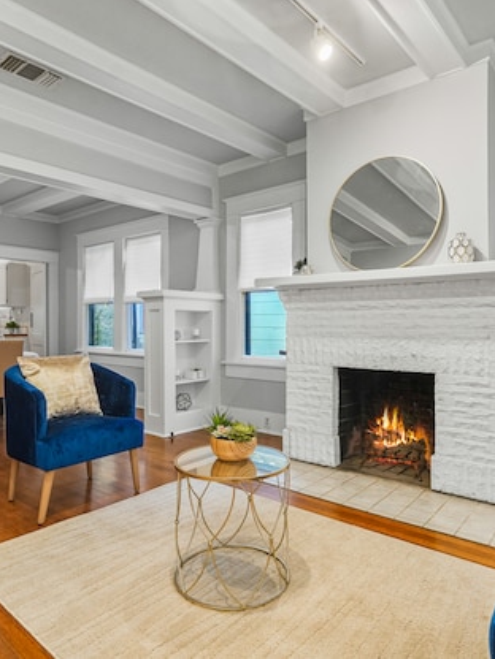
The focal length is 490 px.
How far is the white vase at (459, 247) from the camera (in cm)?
312.9
